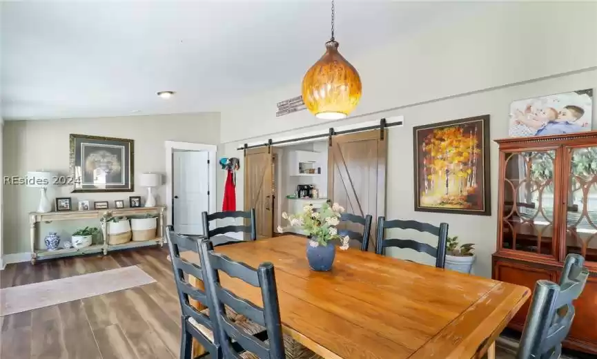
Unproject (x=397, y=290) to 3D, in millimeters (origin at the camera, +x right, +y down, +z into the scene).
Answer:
(470, 527, 1390)

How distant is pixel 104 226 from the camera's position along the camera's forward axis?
4949mm

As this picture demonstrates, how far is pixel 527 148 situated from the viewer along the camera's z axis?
232cm

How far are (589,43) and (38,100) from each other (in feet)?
18.5

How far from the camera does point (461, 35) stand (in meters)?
2.90

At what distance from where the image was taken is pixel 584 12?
2.24 metres

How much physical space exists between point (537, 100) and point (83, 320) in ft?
14.6

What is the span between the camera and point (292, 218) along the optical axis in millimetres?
1759

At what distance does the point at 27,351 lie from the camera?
7.28 feet

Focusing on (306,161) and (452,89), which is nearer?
(452,89)

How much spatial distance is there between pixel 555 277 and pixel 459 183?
3.56ft

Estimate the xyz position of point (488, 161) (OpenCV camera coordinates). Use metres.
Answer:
(1.80, -0.17, 2.77)

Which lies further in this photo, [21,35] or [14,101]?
[14,101]

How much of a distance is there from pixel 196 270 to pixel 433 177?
267cm

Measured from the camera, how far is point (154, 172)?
19.0ft

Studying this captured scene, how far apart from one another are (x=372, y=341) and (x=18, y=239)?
5.85 metres

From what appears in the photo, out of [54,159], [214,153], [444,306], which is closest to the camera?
[444,306]

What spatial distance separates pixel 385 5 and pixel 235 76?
7.47 feet

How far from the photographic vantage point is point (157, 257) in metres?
4.91

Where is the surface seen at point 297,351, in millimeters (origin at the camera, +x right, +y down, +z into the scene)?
(-7, 823, 1410)

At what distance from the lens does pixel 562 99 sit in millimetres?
2373

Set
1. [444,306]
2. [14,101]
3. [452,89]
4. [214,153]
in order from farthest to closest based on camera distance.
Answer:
[214,153]
[14,101]
[452,89]
[444,306]
